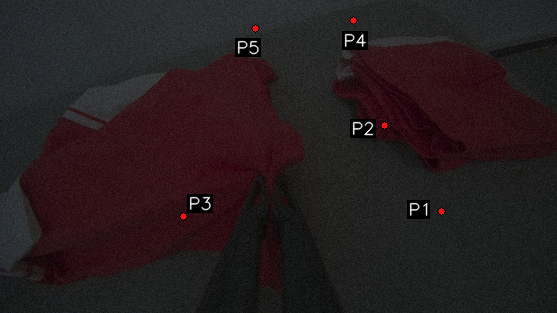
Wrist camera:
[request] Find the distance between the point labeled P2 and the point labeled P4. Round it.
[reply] The direct distance between the point labeled P2 and the point labeled P4 works out to 25 cm.
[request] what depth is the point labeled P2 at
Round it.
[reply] The range from the camera to the point labeled P2 is 18 cm.
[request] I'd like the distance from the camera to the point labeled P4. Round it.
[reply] The range from the camera to the point labeled P4 is 32 cm.
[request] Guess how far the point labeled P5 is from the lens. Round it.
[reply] The range from the camera to the point labeled P5 is 46 cm.
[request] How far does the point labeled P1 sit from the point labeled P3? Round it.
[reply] Measured point to point, the point labeled P3 and the point labeled P1 are 21 cm apart.
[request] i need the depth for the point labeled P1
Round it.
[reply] Seen from the camera, the point labeled P1 lies at a depth of 17 cm.
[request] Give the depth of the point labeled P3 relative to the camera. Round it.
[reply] The scene depth at the point labeled P3 is 16 cm.
